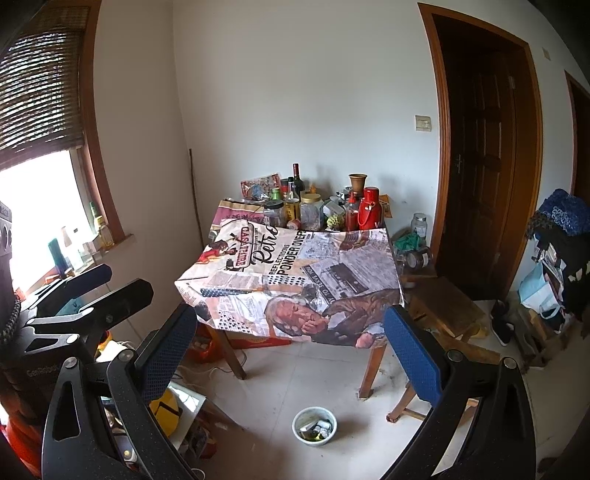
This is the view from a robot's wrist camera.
Let me know the depth of the bowl @ (313, 426). I need it in millimetres.
736 millimetres
Check whether the distance from the camera to the counter @ (295, 280) exceeds 1500 millimetres. (Y/N)
N
Please report the distance between the lens and the spot at (181, 136). I need it in millimetres.
1236 millimetres
Checking: how far is the spot at (252, 184) from the bowl @ (313, 426), in millimetres?
1303 millimetres
Looking at this photo, what's the depth of the spot at (260, 88), in millimetres?
1030 millimetres
Is the spot at (252, 184) at a shallower depth than the spot at (302, 204)? (Y/N)
N
